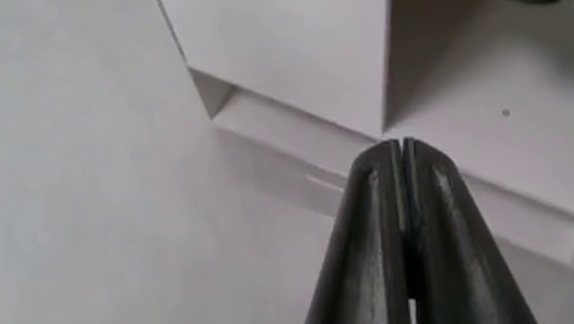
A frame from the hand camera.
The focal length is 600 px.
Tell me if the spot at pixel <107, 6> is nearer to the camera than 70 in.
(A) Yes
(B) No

(A) Yes

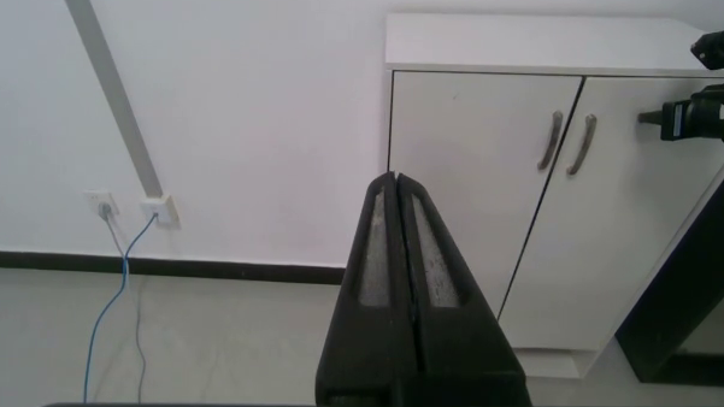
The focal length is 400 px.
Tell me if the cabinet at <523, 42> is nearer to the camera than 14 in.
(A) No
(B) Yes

(A) No

